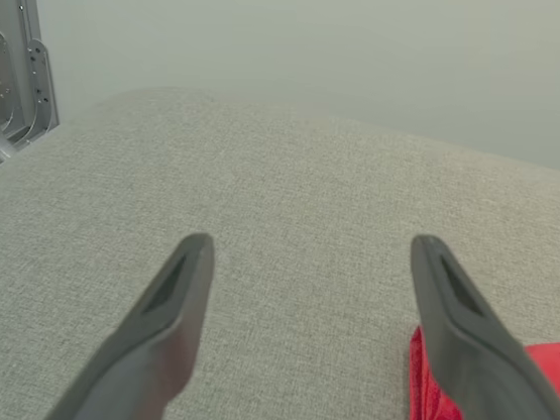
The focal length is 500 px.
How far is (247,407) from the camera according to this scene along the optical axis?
22.3 cm

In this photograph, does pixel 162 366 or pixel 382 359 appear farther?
pixel 382 359

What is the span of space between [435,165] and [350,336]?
22.2cm

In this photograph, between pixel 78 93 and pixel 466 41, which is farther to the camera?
pixel 78 93

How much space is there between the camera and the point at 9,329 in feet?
0.793

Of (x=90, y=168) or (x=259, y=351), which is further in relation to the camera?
(x=90, y=168)

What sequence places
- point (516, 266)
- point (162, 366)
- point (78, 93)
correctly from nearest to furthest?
point (162, 366) → point (516, 266) → point (78, 93)

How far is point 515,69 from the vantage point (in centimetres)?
69.7

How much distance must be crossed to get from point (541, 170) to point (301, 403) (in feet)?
1.171

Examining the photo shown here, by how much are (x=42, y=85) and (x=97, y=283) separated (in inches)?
28.24

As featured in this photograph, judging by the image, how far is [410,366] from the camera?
0.245m

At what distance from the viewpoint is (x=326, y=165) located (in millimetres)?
398

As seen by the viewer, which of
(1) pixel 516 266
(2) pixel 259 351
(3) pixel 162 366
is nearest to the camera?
(3) pixel 162 366

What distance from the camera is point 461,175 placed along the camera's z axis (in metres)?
0.416

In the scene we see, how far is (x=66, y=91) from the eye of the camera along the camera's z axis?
86.8 cm

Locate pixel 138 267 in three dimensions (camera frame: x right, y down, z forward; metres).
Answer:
(-0.080, 0.033, 0.282)

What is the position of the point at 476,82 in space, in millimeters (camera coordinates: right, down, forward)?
(288, -186, 718)

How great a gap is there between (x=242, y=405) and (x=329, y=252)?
0.116m

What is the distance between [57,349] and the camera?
0.236 metres

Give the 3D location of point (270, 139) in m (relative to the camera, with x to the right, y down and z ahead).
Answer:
(-0.007, -0.059, 0.426)

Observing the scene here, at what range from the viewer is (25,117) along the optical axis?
2.939 feet

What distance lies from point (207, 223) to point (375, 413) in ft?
0.511

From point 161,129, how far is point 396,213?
0.207 m
